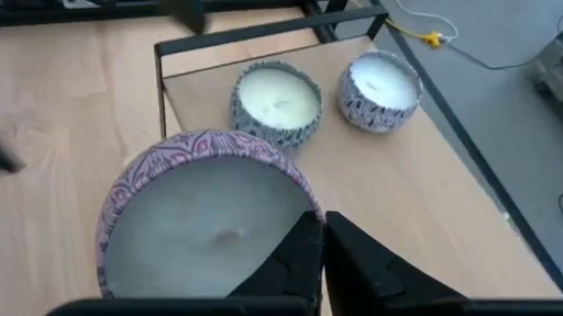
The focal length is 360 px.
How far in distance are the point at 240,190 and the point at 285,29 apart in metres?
0.191

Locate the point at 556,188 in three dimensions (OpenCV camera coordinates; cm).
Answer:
(129.6, 14.2, 164.5)

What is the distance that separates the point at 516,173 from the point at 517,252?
1653mm

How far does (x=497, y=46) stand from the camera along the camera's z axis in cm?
210.0

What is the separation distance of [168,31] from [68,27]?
0.122 meters

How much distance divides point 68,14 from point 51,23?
0.98 inches

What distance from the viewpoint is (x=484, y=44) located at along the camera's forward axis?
2.085 m

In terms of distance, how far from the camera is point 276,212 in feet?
0.372

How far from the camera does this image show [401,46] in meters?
1.911

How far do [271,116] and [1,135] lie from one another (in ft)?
1.035

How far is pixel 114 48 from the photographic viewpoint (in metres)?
0.457

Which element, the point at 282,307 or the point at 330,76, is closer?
the point at 282,307

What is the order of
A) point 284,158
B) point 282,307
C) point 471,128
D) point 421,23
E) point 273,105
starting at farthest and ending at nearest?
point 421,23
point 471,128
point 273,105
point 284,158
point 282,307

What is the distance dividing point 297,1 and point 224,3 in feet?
0.372

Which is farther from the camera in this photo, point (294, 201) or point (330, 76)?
point (330, 76)

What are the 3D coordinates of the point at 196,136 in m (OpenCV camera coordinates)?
(-0.025, -0.006, 0.106)

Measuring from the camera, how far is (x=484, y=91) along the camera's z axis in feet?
6.138

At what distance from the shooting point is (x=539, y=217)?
60.56 inches

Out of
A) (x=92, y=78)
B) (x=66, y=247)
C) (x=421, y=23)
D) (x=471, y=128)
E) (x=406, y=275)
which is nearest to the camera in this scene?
(x=406, y=275)

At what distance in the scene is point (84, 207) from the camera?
1.154 ft

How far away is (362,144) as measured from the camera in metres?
0.277

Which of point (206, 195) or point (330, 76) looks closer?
point (206, 195)

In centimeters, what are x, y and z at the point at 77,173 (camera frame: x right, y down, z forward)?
(-21.0, 1.7, 36.7)
